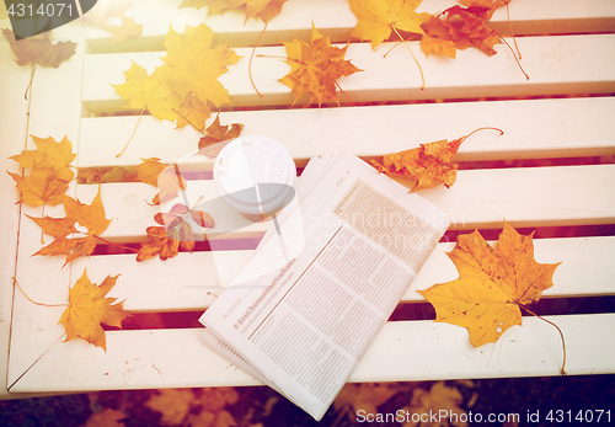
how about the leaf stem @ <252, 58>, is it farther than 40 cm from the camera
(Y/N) Y.
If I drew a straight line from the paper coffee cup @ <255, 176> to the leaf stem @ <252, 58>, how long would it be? 18.8 cm.
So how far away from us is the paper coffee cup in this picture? 41.7 cm.
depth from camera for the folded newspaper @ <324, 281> 46.1 cm.
